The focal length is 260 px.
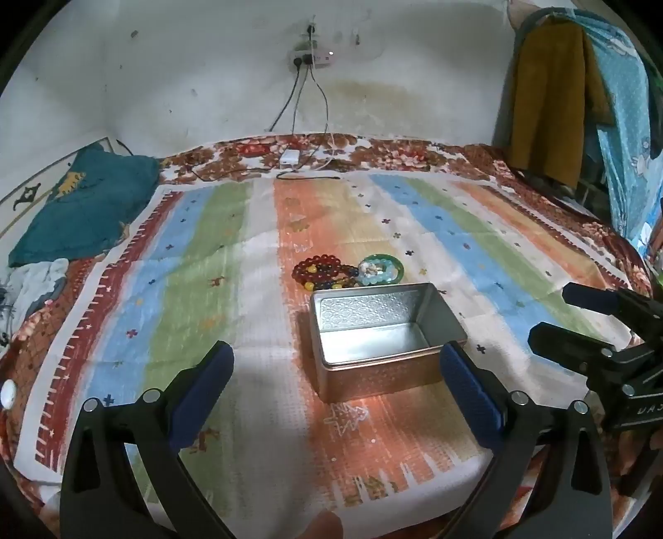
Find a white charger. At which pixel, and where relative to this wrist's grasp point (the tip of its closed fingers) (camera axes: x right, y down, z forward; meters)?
[289, 159], offset (-0.175, -0.468, 0.752)

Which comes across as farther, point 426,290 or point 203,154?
point 203,154

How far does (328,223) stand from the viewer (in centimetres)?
52.5

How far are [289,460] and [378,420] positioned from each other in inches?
3.61

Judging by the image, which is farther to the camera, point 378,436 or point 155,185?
point 155,185

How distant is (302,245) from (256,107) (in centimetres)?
83.5

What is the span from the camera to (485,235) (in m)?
0.537

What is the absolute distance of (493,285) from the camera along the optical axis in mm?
388

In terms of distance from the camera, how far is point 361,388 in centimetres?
21.6

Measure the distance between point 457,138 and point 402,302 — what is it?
1.293 m

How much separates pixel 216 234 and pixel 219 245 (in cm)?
4.8

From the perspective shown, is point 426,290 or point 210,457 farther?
point 426,290

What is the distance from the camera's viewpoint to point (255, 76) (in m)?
0.793

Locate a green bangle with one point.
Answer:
(400, 268)

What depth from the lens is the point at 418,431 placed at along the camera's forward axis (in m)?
0.198

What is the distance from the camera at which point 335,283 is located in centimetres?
37.1

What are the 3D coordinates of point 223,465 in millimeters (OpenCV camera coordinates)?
(-96, 163, 156)

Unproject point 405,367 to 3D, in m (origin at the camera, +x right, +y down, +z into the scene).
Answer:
(0.062, 0.083, 0.209)

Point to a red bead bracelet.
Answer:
(319, 265)

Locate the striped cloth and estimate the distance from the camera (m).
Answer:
[199, 265], 0.382 m

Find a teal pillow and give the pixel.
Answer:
[83,216]

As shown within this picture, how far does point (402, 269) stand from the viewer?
1.330ft
